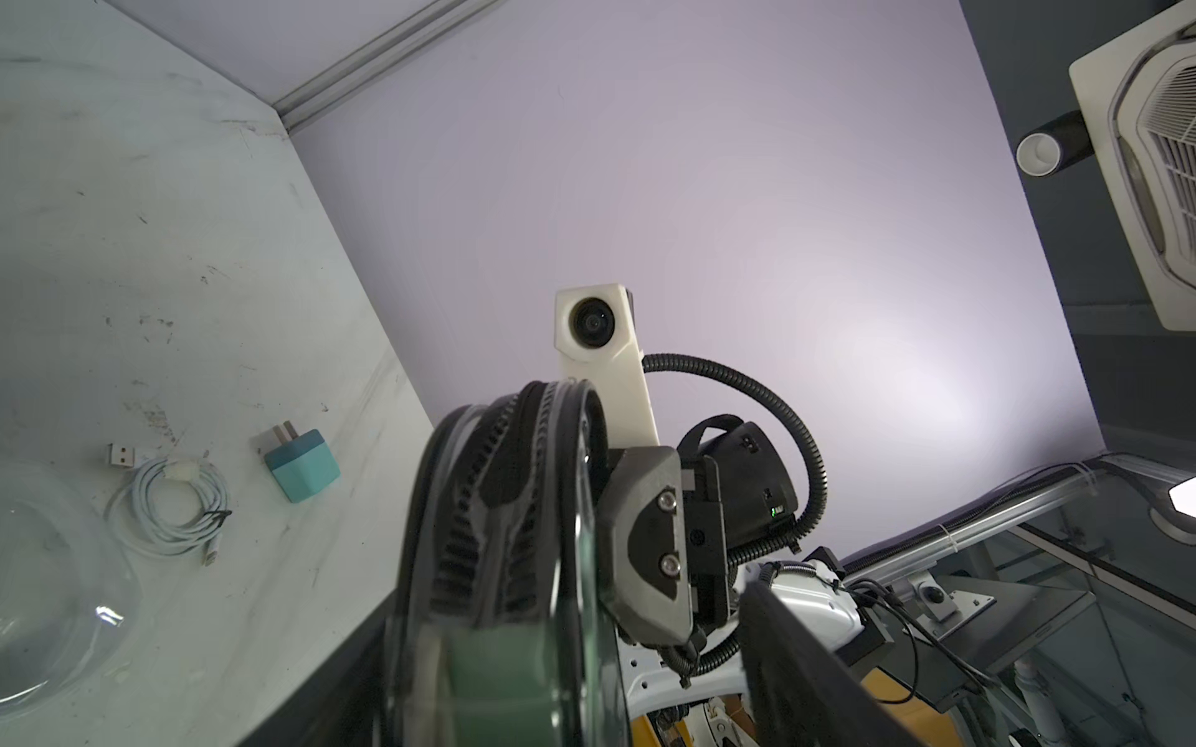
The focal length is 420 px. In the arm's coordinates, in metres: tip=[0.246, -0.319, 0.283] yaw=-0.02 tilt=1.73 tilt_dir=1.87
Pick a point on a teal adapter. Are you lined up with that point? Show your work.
Teal adapter: pixel (301, 462)
Where the gripper would land, going straight down: below the image
Gap right in the image ≈ -0.066 m
Gap up in the image ≈ 0.248 m
Image right, in the arm's axes = (cos(yaw), sin(yaw)) = (cos(-0.02), sin(-0.02)) = (1.000, -0.020)
Image up, in the arm's axes = (-sin(yaw), cos(yaw)) = (0.020, 1.000)
Move = gap right * image right + gap up * image up = -0.066 * (1.000, -0.020) + 0.248 * (0.020, 1.000) = (-0.061, 0.249) m
Goal = tip + move = (0.246, -0.319) + (-0.061, 0.249) = (0.185, -0.070) m
Length of the move = sqrt((-0.061)^2 + 0.249^2) = 0.256 m
Lined up (within 0.02 m)? 0.256 >= 0.02, so no
